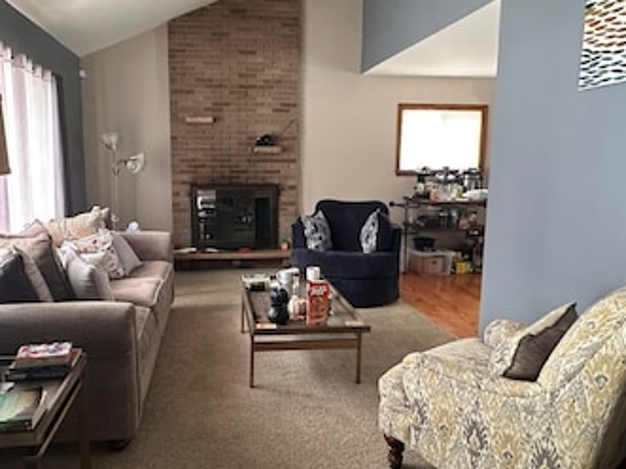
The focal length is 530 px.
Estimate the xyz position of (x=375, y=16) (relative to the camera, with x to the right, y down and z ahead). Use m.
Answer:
(0.65, -2.38, 5.87)

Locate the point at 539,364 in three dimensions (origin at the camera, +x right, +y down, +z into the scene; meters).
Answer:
(0.75, 0.44, 1.88)

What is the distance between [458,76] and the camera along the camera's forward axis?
21.4 feet

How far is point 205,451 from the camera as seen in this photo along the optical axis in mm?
2305

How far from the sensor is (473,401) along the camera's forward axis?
1.83 m

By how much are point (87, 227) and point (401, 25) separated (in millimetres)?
3351

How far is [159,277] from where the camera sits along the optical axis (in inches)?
147

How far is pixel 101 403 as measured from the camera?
2172mm

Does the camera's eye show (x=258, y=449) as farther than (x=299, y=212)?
No

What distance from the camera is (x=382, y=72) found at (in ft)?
20.5

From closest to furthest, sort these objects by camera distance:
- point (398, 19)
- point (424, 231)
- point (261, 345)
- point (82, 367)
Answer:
point (82, 367)
point (261, 345)
point (398, 19)
point (424, 231)

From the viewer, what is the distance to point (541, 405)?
5.53 ft

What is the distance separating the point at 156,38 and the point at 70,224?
307cm

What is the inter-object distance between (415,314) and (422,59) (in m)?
2.58

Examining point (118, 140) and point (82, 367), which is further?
point (118, 140)

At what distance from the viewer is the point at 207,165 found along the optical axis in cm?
623

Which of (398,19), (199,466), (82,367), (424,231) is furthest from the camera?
(424,231)

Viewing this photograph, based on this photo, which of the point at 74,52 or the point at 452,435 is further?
the point at 74,52

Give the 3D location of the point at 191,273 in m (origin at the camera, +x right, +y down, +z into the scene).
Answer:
(-1.39, 0.44, 5.88)

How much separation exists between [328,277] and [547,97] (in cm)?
229

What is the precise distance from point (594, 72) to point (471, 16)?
1.46 m

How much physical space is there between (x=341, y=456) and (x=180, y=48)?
5115 mm

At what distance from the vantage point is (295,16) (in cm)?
630
